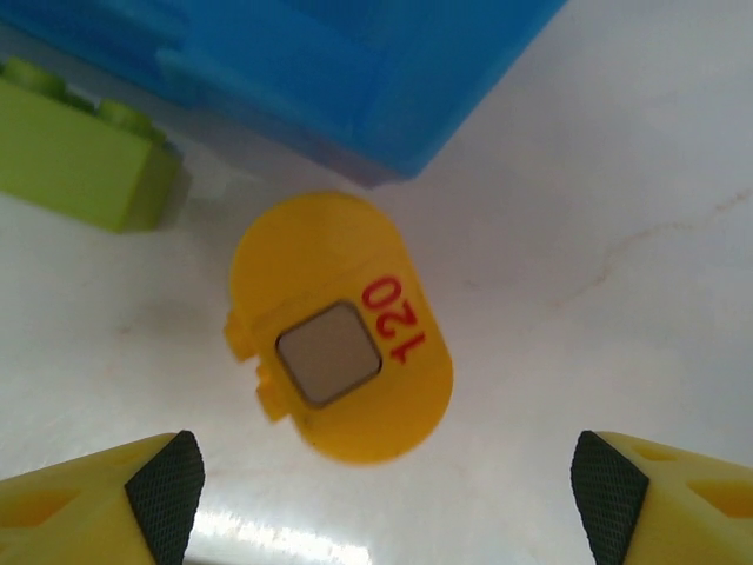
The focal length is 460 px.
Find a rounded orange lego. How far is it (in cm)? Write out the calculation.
Location: (339, 330)
Endpoints: (279, 205), (385, 459)
Apparent size = sqrt((385 - 279)^2 + (459 - 205)^2) = 275 px
True size: about 6.1 cm
Distance = focal length * true size / apparent size = 460 * 6.1 / 275 = 10.2 cm
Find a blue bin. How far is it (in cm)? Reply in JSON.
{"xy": [353, 71], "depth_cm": 6.6}
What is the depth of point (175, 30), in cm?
6.4
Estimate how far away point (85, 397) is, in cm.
11.6
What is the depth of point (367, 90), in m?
0.067
